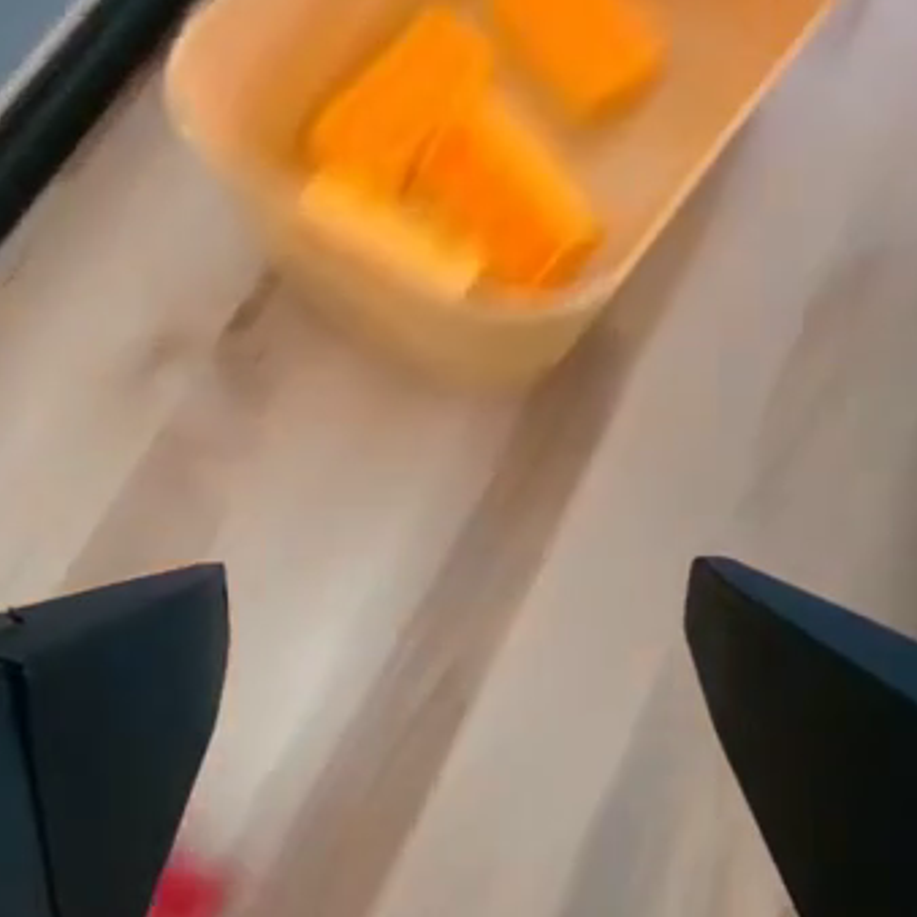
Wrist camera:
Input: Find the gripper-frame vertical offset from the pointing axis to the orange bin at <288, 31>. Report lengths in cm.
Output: 8.5 centimetres up
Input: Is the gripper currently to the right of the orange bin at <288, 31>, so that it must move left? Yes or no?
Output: yes
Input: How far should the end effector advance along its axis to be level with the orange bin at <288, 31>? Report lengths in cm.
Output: 21.1 centimetres
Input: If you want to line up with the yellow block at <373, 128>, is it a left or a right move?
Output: left
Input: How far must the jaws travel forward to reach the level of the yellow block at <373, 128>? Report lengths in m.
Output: 0.230 metres
